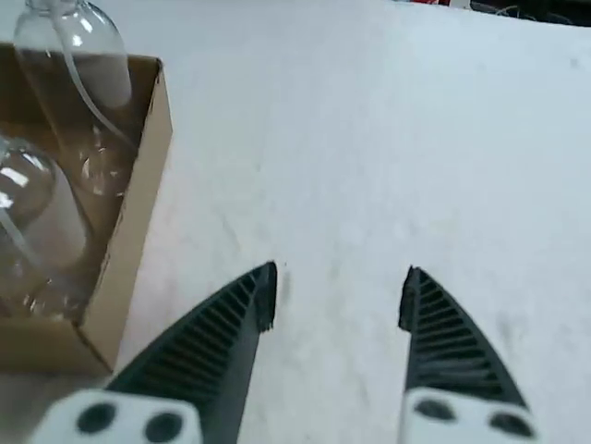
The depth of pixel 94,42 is 17.3 centimeters.
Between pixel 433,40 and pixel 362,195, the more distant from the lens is pixel 433,40.
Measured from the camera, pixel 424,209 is 25.7 centimeters away.
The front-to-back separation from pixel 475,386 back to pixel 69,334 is 6.3 centimeters.
